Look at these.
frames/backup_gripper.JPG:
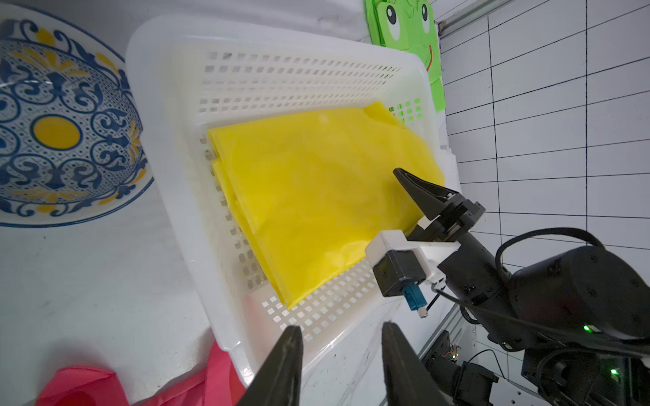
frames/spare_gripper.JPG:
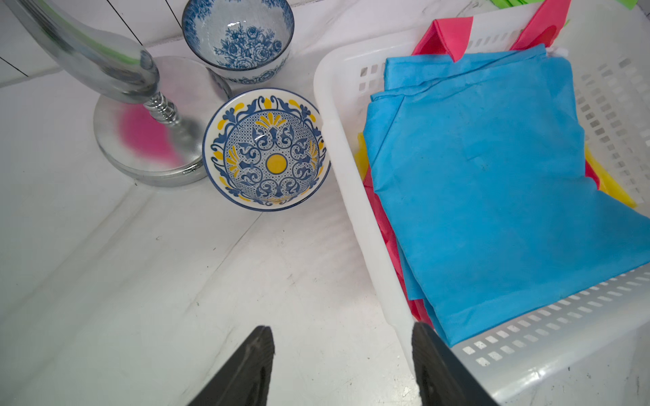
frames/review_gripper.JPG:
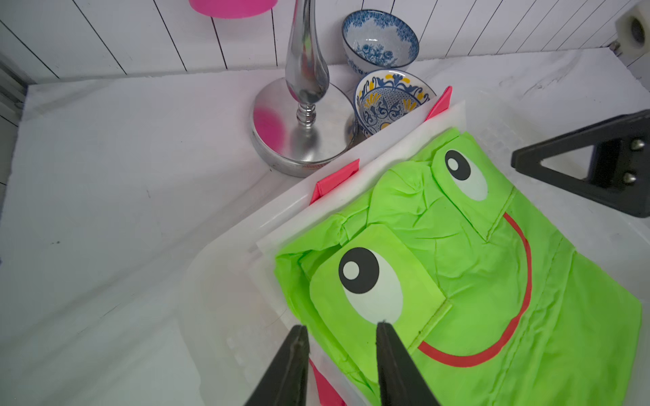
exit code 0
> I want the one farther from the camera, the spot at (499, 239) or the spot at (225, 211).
In terms of distance to the camera, between the spot at (499, 239) and the spot at (225, 211) the larger belongs to the spot at (225, 211).
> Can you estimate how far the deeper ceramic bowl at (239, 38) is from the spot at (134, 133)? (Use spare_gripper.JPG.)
Measured in 3D, the distance from the spot at (134, 133) to the deeper ceramic bowl at (239, 38) is 16.2 cm.
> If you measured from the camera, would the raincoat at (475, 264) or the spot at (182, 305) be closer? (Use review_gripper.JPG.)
Of the raincoat at (475, 264) and the spot at (182, 305), the lower depth value goes to the raincoat at (475, 264).
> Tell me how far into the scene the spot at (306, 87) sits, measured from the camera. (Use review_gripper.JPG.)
The photo places the spot at (306, 87) at a depth of 23.7 cm.
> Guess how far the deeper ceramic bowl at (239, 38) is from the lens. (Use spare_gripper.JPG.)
Along the camera's viewing axis, the deeper ceramic bowl at (239, 38) is 28.6 cm out.
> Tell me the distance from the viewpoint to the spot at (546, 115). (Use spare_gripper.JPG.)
The spot at (546, 115) has a depth from the camera of 22.1 cm.
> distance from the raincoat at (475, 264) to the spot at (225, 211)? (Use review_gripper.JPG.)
The distance separating the raincoat at (475, 264) and the spot at (225, 211) is roughly 25.5 cm.
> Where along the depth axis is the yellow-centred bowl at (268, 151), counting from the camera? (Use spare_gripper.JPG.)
The yellow-centred bowl at (268, 151) is at a depth of 26.3 cm.
